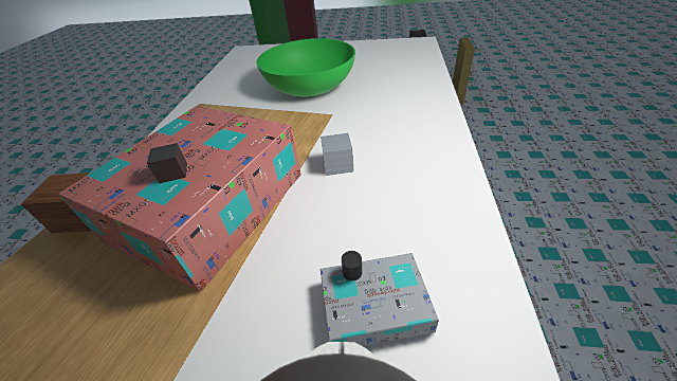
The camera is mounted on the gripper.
**Question:** Can you tell how far the bowl located at (x=307, y=62) is from the camera?
**Answer:** Estimated at 68.5 centimetres.

**Question:** How far does the camera sit from the cap located at (x=351, y=265)?
**Answer:** Looks like 27.4 centimetres.

**Question:** What's the camera depth reading for the spot at pixel (x=650, y=309)?
**Answer:** Approximately 105.5 centimetres.

**Question:** Tell me the distance from the viewpoint to the cube located at (x=167, y=163).
**Answer:** It's roughly 30.9 centimetres from the lens.

